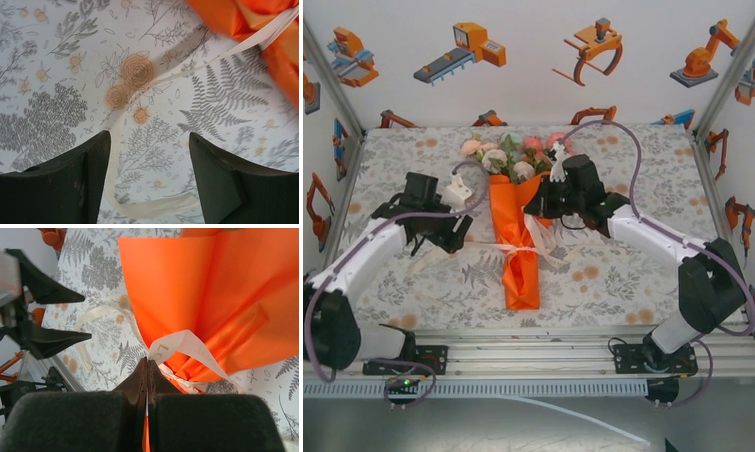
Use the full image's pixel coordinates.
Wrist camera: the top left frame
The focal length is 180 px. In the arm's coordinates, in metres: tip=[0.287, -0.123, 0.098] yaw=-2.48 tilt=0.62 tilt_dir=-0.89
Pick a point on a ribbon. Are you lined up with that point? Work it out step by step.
Ribbon: at (159, 209)
Where the gripper would land if lowered vertically: (151, 108)
Offset right in the image ≈ 0.012 m
Offset up in the image ≈ -0.164 m
Image right, in the arm's axes = (cos(yaw), sin(yaw)) = (cos(-2.48), sin(-2.48)) = (-0.789, -0.614)
Image up, in the arm's axes = (-sin(yaw), cos(yaw)) = (0.614, -0.789)
Move = offset right × image right + offset up × image up = 0.012 × (-0.789, -0.614) + (-0.164) × (0.614, -0.789) = (-0.110, 0.122) m
New position = tip + move = (0.287, -0.123) + (-0.110, 0.122) = (0.177, -0.001) m
Distance to move = √((-0.110)² + 0.122²) = 0.164 m
Lined up (within 0.02 m)? 0.164 ≥ 0.02, so no
